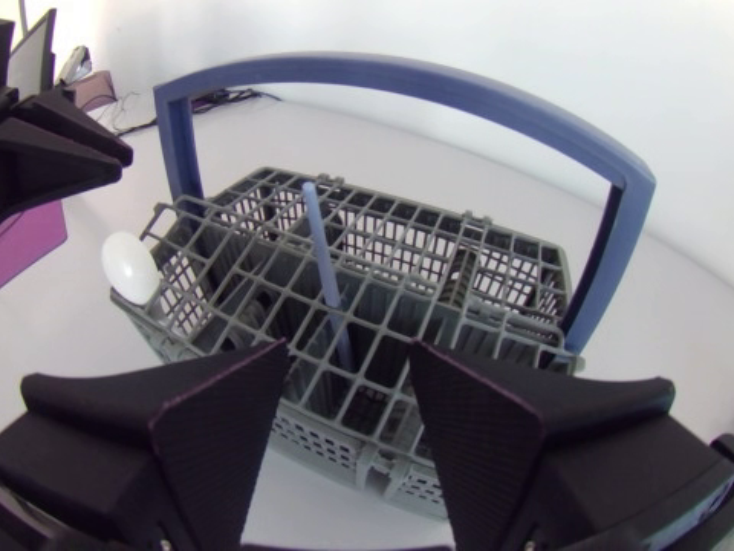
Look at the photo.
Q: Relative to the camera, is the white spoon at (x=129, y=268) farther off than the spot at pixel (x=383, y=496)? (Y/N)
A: N
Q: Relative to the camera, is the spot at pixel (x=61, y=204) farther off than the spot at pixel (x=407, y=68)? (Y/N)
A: Y
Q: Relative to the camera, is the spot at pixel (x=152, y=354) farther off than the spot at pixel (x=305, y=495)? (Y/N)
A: Y
